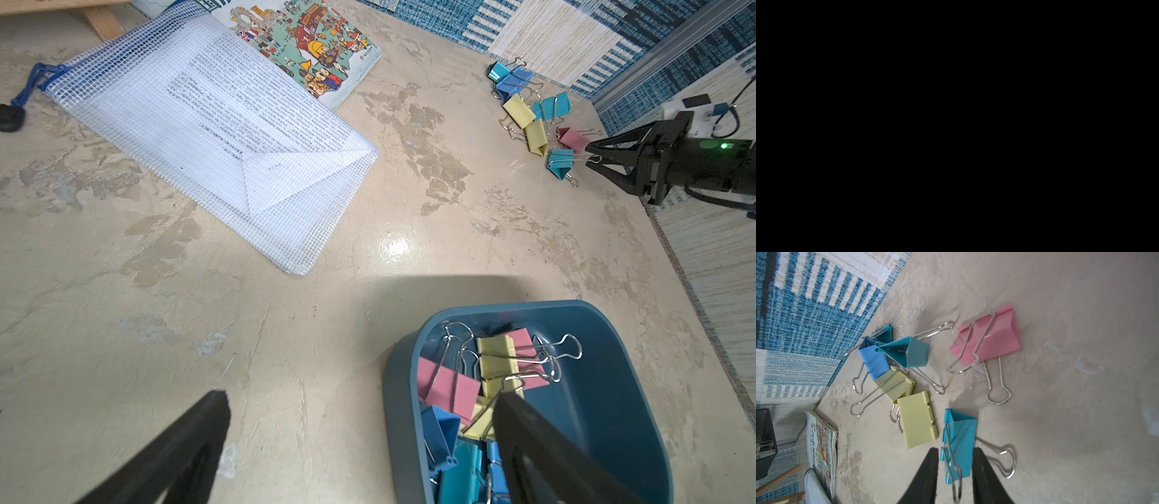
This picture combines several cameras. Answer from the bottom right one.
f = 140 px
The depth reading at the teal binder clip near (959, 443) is 126 mm.
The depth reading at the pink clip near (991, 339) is 103 mm.
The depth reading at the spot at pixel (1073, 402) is 95 mm.
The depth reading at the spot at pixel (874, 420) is 243 mm.
